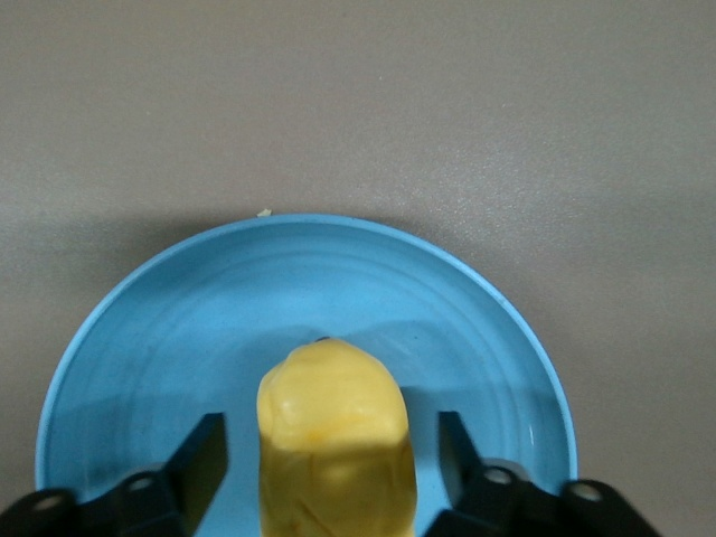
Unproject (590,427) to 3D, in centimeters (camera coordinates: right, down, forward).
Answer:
(9.5, 6.5, 17.8)

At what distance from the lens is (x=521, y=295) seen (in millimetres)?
173

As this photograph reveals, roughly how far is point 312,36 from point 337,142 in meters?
0.041

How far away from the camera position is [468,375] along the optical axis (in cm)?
16.5

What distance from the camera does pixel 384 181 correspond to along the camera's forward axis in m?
0.169

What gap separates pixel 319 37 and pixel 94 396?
0.161m

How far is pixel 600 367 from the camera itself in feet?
0.575

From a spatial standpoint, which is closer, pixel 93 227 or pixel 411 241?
pixel 411 241

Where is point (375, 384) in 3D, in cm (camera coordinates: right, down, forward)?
(0.4, 3.4, 13.0)

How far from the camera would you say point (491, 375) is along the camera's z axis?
0.534 feet

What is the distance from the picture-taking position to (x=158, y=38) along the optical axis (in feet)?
0.540

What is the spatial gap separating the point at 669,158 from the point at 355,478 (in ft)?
0.545

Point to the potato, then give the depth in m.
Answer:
(335, 436), 0.121 m

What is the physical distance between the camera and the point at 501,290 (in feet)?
0.567

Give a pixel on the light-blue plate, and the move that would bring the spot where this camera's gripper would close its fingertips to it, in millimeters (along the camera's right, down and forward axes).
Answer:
(169,326), offset (-61, -39, -1)

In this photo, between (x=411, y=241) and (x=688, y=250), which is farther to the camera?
(x=688, y=250)

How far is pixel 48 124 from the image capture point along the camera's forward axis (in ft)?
0.551

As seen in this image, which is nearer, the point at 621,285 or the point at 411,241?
the point at 411,241
